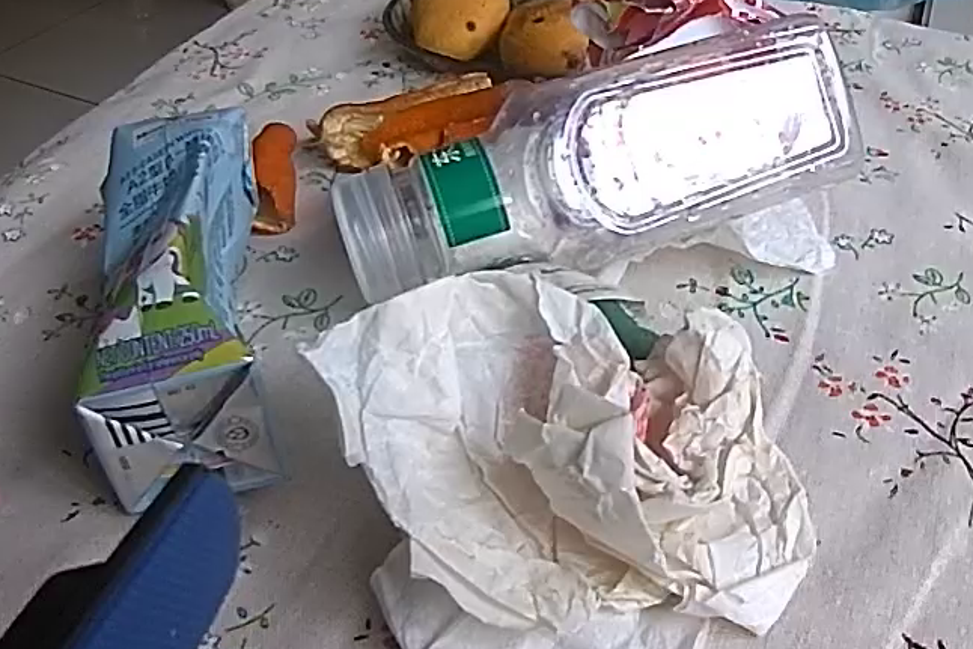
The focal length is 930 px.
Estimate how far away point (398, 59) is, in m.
0.446
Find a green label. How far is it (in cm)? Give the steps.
Pixel: (458, 178)
Endpoints: (449, 147), (480, 238)
Size in the image = √((480 - 449)² + (238 - 147)²) = 96 px
Real size ≈ 2.9 cm
Depth = focal length × real size / size in the image = 930 × 2.9 / 96 = 28.1 cm
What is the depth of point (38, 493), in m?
0.206
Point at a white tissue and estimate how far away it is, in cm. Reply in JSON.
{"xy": [576, 505], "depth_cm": 18.9}
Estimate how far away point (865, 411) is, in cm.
26.2
